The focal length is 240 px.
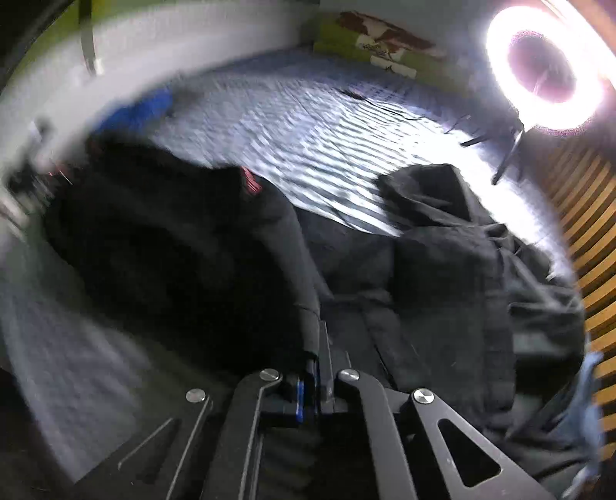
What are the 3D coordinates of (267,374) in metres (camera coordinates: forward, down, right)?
(0.075, 0.038, -0.015)

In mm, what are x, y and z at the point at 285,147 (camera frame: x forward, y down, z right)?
(311, -167, -35)

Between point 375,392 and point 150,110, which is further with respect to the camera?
point 150,110

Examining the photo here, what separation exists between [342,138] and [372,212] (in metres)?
0.16

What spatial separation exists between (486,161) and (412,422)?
0.55m

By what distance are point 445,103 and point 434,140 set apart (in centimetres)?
42.0

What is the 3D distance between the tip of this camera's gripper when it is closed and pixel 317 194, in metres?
0.18

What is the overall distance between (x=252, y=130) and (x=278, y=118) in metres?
0.06

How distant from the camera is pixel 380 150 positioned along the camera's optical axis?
1.074 ft

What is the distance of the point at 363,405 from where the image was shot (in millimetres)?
58

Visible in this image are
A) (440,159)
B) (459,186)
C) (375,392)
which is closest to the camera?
(375,392)

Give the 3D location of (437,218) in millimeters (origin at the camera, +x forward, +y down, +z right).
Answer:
(219, -47, 133)

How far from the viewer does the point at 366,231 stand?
23.7 cm

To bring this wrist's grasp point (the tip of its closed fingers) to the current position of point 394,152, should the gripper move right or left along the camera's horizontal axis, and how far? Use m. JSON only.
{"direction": "right", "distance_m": 0.132}

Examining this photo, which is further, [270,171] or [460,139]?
[460,139]

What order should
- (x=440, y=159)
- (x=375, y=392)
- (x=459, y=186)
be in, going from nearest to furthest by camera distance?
(x=375, y=392), (x=459, y=186), (x=440, y=159)

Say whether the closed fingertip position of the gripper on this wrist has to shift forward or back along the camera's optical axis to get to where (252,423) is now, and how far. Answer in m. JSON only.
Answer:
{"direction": "back", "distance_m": 0.077}

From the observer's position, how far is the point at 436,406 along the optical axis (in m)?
0.05

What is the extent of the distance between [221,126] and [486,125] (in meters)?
0.84

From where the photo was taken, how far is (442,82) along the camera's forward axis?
711mm

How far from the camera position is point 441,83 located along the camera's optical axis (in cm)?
71.7

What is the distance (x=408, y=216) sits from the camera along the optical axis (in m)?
0.24

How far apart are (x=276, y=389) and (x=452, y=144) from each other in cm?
52.9

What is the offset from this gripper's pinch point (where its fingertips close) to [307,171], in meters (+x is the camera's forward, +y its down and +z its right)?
(0.155, -0.153, -0.004)

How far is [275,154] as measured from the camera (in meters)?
0.30

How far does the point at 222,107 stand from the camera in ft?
1.27

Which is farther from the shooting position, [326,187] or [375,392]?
[326,187]
